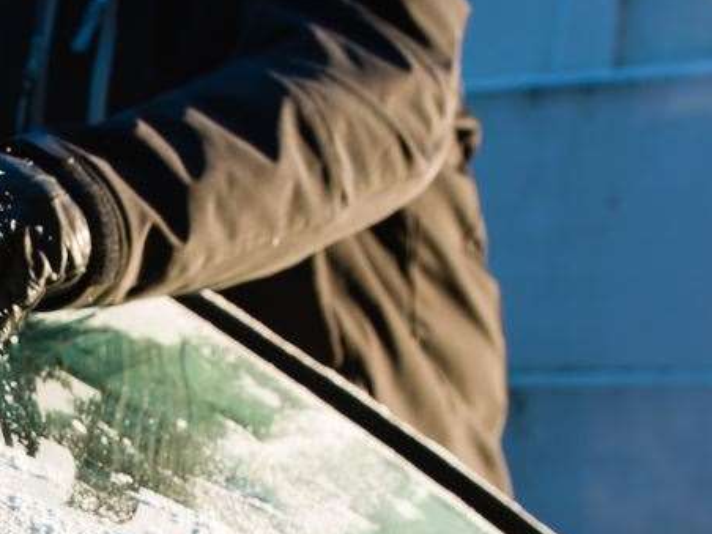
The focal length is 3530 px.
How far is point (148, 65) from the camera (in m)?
2.862
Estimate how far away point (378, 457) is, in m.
2.275
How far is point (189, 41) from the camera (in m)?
2.826
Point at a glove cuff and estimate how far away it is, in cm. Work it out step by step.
Position in the image: (89, 222)
Endpoints: (54, 137), (107, 303)
Apparent span = √((107 − 54)² + (303 − 137)²) = 174 px
Actual span ≈ 10.9 cm
Depth = focal length × actual span ÷ apparent span = 3530 × 10.9 ÷ 174 = 221.1 cm
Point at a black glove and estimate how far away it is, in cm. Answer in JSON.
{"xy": [24, 249], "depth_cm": 212.7}
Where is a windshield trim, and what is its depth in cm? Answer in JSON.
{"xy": [504, 525], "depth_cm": 228.0}
